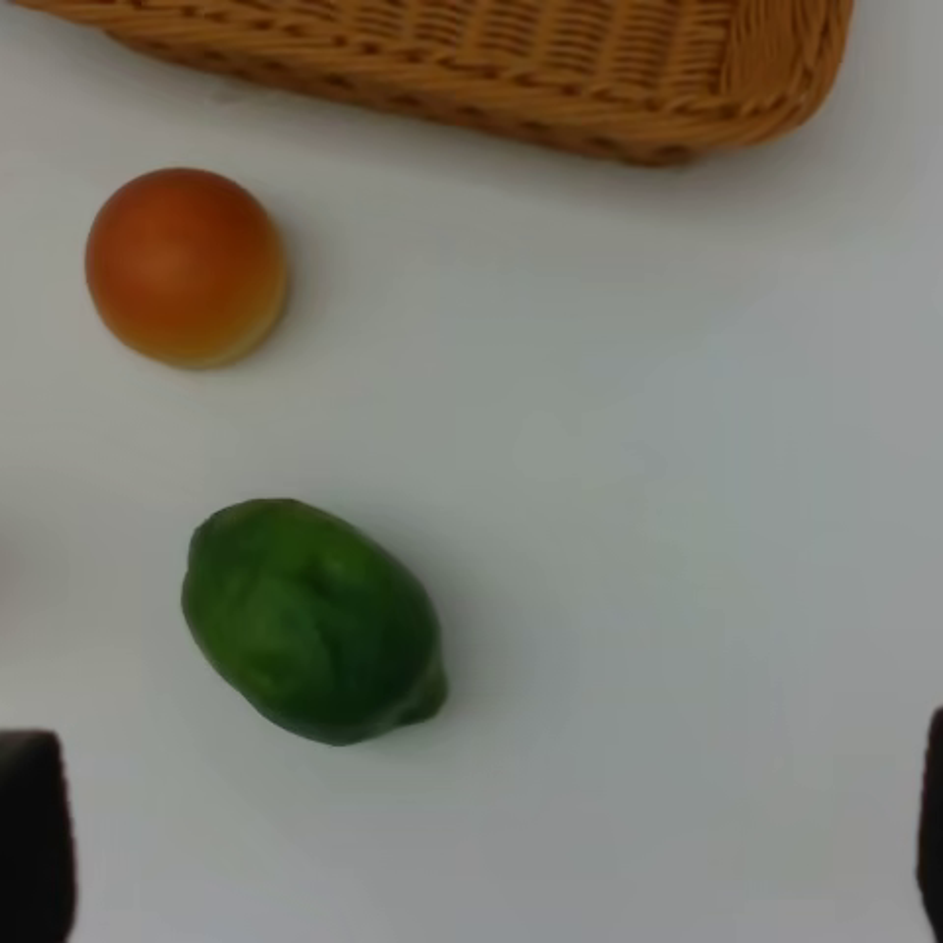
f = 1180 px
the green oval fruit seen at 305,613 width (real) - 5.6 cm
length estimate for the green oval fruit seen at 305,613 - 8.5 cm
